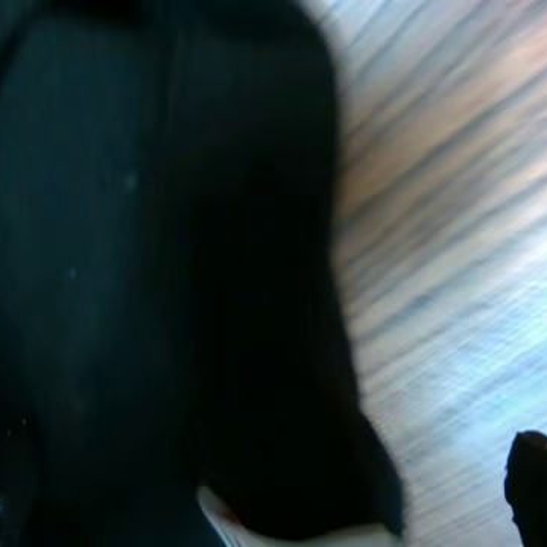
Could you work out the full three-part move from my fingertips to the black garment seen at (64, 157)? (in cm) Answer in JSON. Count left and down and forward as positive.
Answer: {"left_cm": 5.6, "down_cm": -4.2, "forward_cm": 6.2}
